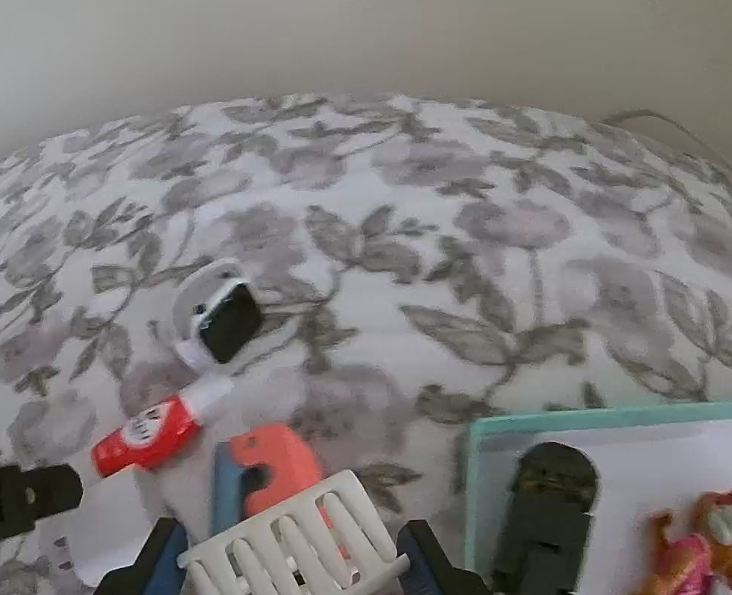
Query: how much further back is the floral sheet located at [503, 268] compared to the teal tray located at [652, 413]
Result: ~0.083 m
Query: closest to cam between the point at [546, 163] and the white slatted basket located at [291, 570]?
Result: the white slatted basket located at [291, 570]
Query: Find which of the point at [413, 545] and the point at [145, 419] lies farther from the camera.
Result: the point at [145, 419]
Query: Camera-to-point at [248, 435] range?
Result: ~0.174 m
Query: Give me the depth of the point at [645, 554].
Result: ~0.147 m
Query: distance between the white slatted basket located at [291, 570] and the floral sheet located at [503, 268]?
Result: ~0.196 m
